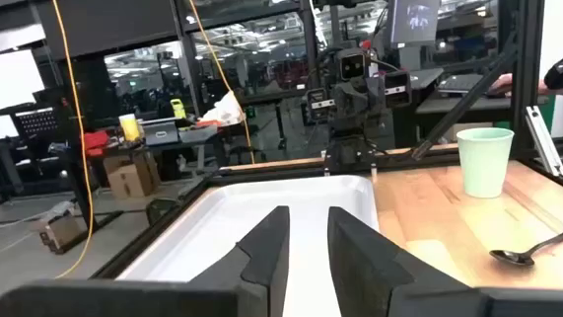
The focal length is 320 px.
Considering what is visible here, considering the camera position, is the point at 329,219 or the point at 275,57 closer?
the point at 329,219

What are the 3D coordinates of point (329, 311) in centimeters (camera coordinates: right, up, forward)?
(5.5, -17.4, 35.9)

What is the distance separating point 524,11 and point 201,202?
734 mm

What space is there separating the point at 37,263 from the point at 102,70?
1.947 metres

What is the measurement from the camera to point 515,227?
454 mm

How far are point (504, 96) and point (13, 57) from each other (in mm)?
4183

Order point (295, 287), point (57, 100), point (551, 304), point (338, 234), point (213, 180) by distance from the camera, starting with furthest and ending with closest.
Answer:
point (57, 100) > point (213, 180) > point (295, 287) > point (338, 234) > point (551, 304)

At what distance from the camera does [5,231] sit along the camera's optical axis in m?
3.251

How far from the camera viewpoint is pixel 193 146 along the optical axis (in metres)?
2.127

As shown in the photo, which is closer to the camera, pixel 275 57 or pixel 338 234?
pixel 338 234

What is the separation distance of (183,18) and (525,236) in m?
3.138

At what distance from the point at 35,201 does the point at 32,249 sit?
1.551 metres

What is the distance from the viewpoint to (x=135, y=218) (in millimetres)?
3011

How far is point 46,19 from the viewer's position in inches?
114.99

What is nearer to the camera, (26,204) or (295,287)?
(295,287)

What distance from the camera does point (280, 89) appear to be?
362.0cm

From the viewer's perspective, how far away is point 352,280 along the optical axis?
7.7cm

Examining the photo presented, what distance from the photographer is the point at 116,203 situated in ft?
11.339

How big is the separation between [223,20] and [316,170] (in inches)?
122.96

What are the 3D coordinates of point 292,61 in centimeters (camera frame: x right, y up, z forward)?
(11.8, 106.5, 354.8)

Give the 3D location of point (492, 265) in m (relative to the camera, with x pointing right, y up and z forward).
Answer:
(0.261, -0.132, 0.390)

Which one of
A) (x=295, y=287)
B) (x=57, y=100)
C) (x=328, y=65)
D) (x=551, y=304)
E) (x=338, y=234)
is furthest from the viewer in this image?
(x=57, y=100)

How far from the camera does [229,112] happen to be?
8.250 ft
